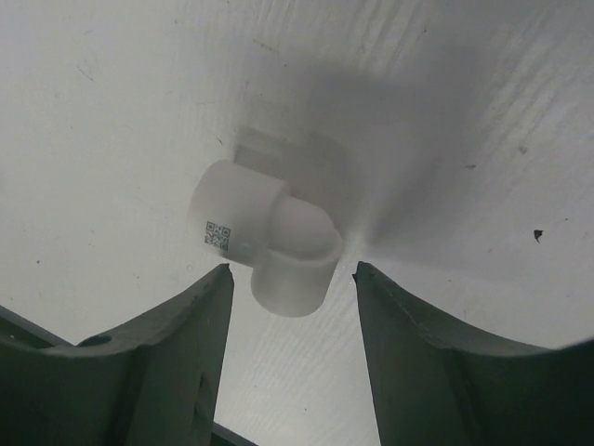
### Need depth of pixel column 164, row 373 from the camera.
7.2 cm.

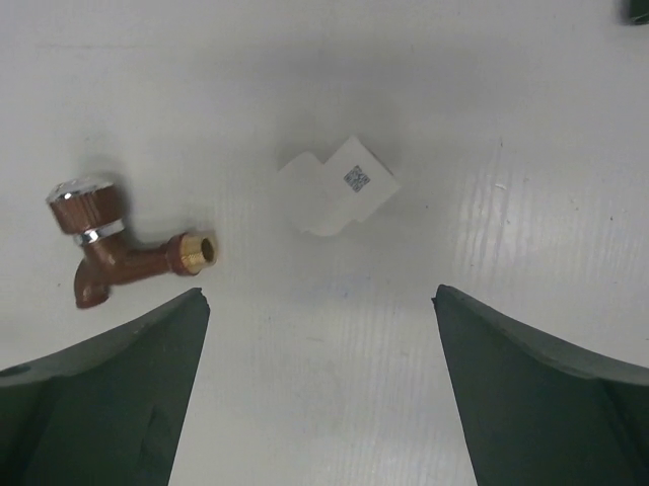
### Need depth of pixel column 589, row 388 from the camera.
6.4 cm.

